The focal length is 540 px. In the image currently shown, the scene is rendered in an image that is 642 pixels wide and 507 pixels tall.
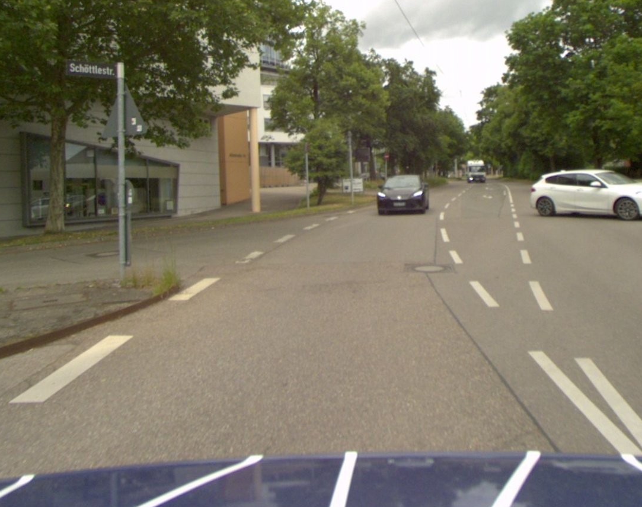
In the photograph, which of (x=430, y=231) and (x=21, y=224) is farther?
(x=21, y=224)

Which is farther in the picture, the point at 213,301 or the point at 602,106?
the point at 602,106

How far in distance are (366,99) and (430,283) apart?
21.5 meters

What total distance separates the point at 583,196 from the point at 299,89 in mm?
18091

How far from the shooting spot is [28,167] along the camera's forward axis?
19357 mm

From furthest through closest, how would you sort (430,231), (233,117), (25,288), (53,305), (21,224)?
(233,117) > (21,224) > (430,231) > (25,288) > (53,305)

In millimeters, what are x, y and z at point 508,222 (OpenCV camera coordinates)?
(6996, -1188, 19512)

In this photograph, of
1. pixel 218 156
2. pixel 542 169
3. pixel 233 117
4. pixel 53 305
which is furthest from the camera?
pixel 542 169

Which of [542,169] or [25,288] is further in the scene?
[542,169]

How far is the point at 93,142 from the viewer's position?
21.5 m

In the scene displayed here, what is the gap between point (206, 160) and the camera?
27.8m

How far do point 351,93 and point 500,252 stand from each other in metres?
19.4

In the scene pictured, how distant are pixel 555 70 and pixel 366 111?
15.2 meters

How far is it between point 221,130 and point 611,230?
74.9 feet

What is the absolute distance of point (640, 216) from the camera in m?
14.3

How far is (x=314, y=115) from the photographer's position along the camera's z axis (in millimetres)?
29597

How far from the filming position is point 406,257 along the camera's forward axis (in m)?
12.2

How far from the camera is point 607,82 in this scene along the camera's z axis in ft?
104

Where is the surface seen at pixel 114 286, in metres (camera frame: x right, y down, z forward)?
(-3.23, 0.48, 8.93)

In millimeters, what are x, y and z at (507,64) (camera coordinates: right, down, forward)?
(13170, -13232, 35621)

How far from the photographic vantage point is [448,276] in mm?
9584

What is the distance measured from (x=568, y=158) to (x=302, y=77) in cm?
3632

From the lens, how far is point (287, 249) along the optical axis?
12.6 metres
